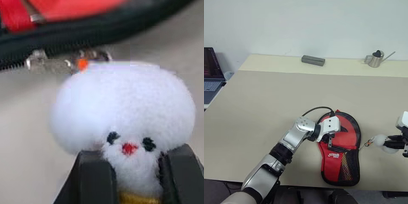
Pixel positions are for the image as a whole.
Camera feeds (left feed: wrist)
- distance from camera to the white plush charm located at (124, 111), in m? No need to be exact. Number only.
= 0.09
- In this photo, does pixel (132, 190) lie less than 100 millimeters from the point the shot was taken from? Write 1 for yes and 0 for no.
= 1
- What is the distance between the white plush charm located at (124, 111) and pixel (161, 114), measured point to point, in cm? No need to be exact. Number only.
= 1
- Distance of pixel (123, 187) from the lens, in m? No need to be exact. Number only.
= 0.08
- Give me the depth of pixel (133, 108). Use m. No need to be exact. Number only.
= 0.09
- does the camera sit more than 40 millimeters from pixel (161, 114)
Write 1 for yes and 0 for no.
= 1
